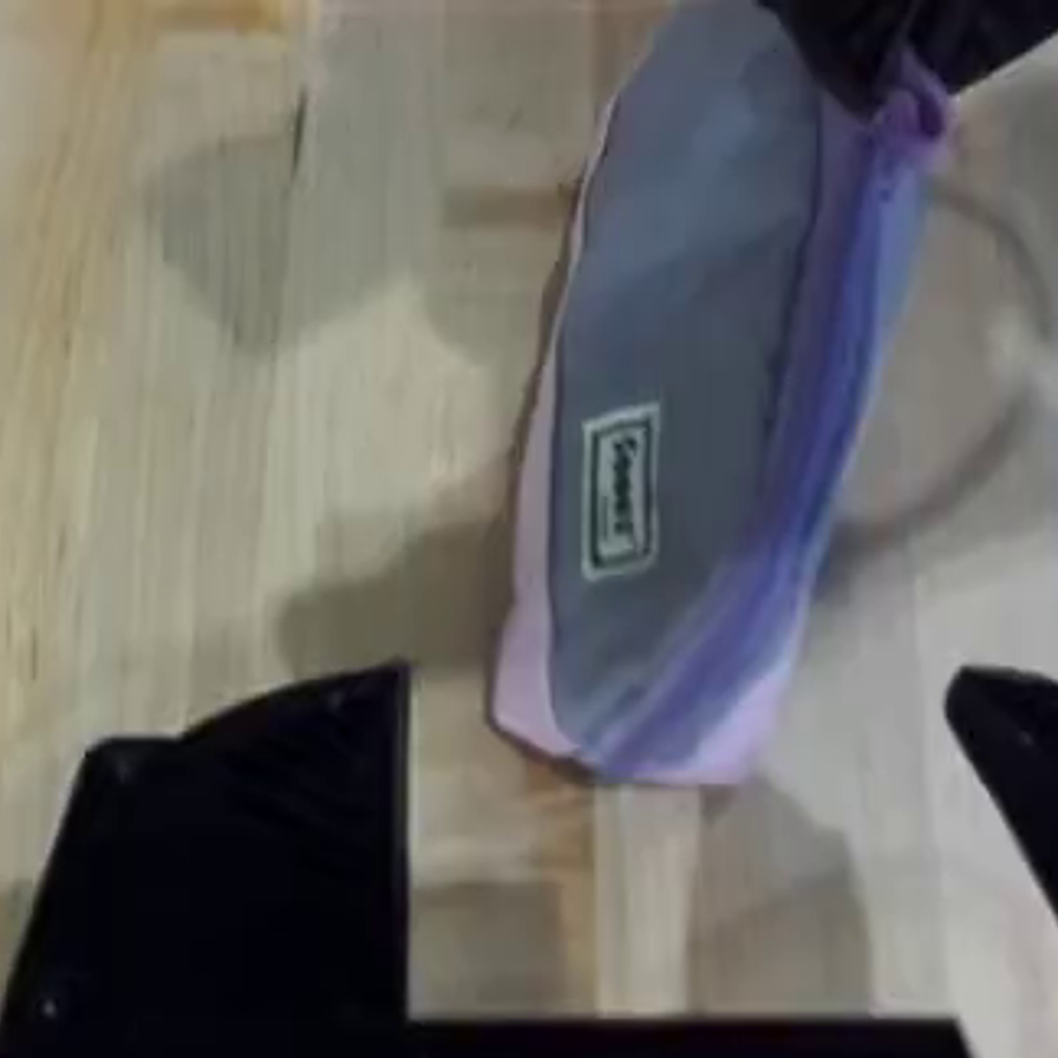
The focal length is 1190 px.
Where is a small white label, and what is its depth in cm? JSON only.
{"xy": [625, 429], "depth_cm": 27.7}
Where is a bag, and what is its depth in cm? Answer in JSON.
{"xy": [755, 191], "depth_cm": 26.3}
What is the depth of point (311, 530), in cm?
32.3
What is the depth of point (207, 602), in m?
0.315
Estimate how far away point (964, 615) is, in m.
0.334
